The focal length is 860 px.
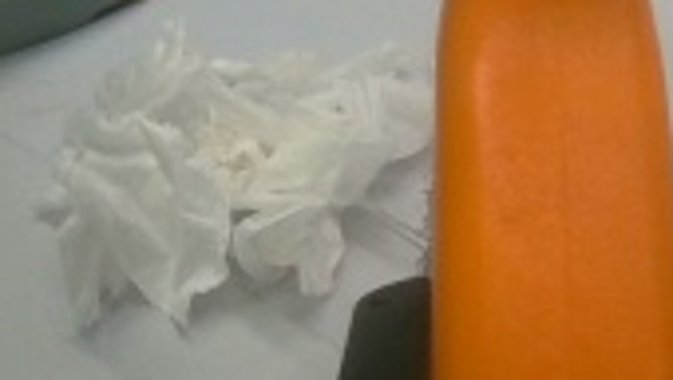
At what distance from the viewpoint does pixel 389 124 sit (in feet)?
0.98

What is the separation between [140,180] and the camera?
0.831ft

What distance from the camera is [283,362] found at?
0.23 m

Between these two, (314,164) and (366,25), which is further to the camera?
(366,25)

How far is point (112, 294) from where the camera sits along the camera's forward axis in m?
0.27

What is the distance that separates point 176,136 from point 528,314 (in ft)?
0.65

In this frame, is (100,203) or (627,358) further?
(100,203)

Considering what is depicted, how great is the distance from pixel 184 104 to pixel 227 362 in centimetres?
7.9

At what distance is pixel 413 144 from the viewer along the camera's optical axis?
293 millimetres

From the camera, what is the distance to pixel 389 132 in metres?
0.29

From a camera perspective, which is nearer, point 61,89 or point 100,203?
point 100,203

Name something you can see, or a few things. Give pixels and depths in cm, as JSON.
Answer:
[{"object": "brush", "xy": [564, 223], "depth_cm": 7.3}]

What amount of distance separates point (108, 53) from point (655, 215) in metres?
0.35

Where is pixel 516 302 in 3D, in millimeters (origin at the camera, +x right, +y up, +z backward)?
(15, -9, -71)

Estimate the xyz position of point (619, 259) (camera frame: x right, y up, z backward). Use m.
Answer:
(0.024, -0.006, -0.071)

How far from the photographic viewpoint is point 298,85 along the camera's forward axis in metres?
0.31

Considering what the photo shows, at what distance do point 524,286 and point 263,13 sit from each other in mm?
338

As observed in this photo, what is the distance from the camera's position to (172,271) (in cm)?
25.3
